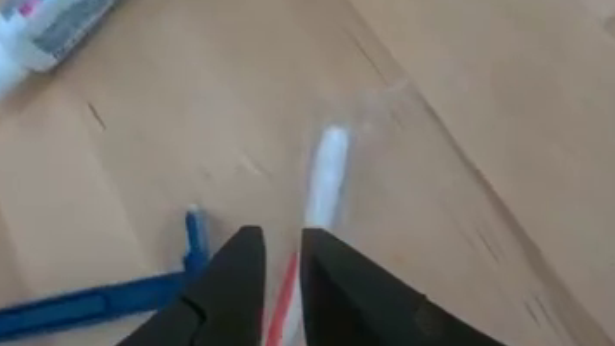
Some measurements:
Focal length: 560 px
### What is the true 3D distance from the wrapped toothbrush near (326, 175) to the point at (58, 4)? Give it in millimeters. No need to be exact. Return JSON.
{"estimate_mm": 98}

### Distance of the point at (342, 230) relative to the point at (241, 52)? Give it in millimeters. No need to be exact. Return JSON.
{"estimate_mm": 62}

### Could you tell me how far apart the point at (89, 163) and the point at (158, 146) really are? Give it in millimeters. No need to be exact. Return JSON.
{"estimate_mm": 25}

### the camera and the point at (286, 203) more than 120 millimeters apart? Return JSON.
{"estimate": true}

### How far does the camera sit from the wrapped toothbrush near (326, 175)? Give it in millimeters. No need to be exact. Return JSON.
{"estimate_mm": 158}

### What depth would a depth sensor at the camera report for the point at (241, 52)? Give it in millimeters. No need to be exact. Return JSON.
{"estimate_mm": 171}

